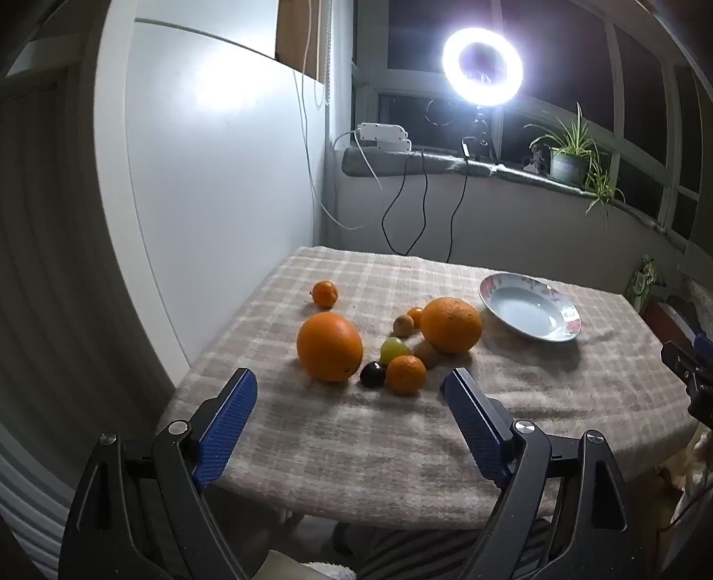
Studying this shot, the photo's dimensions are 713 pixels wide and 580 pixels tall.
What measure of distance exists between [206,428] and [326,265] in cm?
43.7

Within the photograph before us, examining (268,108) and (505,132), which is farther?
(505,132)

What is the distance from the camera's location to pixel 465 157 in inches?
25.27

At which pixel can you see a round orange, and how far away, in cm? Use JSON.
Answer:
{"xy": [330, 346], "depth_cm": 24.9}

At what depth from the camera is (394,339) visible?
29.2cm

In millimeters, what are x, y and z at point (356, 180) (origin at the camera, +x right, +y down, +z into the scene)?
(14, -327, 724)

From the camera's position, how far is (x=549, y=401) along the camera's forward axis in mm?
230

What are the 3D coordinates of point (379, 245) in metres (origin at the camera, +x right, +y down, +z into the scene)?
(0.083, -0.150, 0.795)

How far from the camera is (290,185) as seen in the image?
1.739ft

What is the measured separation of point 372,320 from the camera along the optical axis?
36.4cm

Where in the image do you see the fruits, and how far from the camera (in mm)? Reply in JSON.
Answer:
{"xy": [392, 344], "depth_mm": 288}

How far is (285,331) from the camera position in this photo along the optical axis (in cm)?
33.9

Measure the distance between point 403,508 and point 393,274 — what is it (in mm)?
374

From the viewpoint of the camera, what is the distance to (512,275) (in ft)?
1.37

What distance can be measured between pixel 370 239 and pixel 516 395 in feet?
2.06

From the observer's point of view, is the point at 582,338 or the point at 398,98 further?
the point at 398,98

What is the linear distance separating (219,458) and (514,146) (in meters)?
1.65

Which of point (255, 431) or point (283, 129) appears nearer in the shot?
point (255, 431)

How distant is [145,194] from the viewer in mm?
195
